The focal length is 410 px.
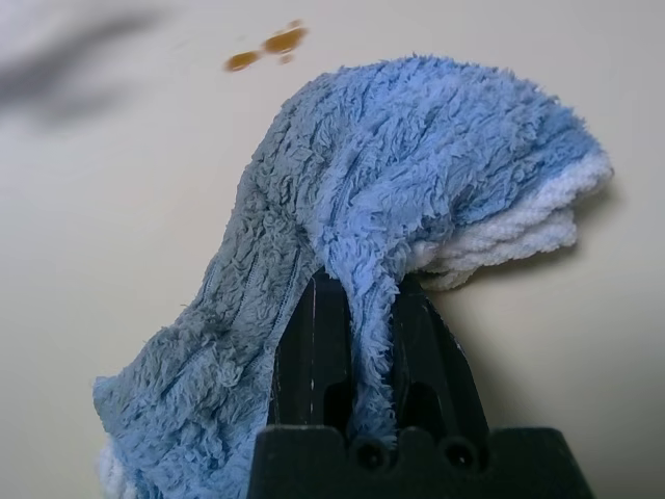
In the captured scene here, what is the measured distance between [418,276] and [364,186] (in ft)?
0.114

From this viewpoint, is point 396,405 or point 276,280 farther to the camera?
point 276,280

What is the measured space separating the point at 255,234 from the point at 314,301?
35mm

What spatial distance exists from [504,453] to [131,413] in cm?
9.1

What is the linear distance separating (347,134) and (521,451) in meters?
0.089

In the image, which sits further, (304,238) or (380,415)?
(304,238)

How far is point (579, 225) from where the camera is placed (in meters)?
0.125

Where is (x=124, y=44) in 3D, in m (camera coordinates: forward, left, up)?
(0.305, 0.153, 0.154)

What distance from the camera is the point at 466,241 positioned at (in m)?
0.113

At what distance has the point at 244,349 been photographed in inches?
4.43

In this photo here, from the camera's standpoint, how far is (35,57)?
0.344m

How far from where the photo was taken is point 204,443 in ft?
0.337

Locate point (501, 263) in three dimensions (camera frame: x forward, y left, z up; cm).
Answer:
(12.7, -5.4, -0.4)

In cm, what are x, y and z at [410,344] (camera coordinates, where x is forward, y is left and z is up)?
(8.6, -1.8, -2.0)

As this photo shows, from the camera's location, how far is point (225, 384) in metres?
0.106

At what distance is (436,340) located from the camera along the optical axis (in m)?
0.087

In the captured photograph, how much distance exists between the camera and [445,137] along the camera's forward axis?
10.9 centimetres

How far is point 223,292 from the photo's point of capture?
0.391 ft

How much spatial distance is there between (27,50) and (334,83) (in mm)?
371

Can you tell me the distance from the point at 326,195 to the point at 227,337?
48 millimetres
